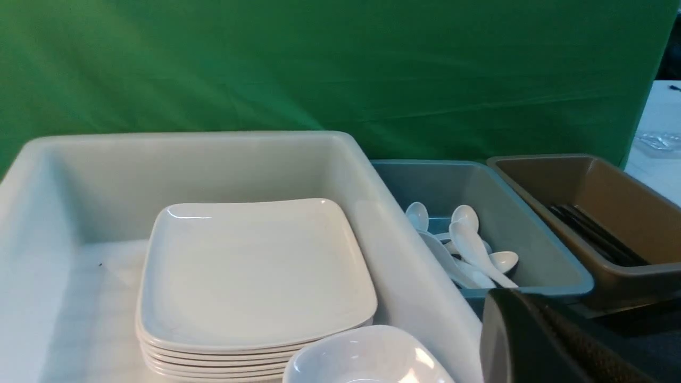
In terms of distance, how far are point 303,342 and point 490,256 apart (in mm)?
321

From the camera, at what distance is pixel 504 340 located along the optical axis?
0.305ft

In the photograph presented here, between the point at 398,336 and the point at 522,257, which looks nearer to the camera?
the point at 398,336

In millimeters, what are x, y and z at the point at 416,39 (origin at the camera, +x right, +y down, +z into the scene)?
(100, -214, 651)

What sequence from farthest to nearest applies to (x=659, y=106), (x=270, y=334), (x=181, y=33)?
1. (x=659, y=106)
2. (x=181, y=33)
3. (x=270, y=334)

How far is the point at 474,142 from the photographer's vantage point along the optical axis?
76.9cm

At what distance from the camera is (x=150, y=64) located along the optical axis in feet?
1.878

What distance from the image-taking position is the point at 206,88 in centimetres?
60.4

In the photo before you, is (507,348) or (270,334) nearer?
(507,348)

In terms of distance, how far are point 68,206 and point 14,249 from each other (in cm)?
14.5

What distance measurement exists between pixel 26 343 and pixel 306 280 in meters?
0.267

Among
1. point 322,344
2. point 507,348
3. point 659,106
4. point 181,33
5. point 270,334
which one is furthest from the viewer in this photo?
point 659,106

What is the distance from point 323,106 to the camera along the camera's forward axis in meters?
0.661

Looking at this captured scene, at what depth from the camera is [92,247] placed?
617 millimetres

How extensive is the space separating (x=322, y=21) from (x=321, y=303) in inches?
13.71

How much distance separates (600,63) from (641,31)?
77 mm

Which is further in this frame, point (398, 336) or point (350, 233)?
point (350, 233)

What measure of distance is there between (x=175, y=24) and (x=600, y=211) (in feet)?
2.321

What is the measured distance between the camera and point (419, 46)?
65.8 centimetres

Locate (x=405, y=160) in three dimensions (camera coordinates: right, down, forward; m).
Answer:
(0.096, -0.056, 0.733)

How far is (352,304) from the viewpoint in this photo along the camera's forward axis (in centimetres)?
49.0

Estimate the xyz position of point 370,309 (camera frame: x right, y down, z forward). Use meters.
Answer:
(0.028, 0.111, 0.474)

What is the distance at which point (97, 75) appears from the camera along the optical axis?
562 millimetres
